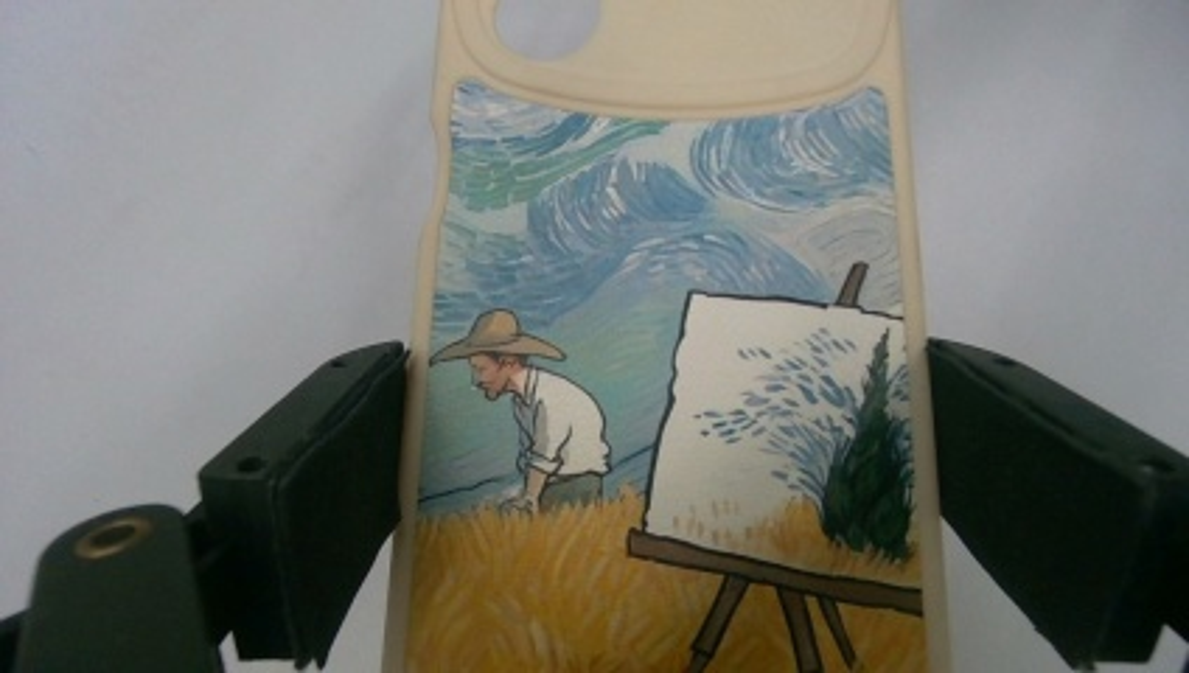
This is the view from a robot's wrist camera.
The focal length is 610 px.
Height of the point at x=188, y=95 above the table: 0 centimetres.
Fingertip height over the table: 3 centimetres.
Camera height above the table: 14 centimetres.
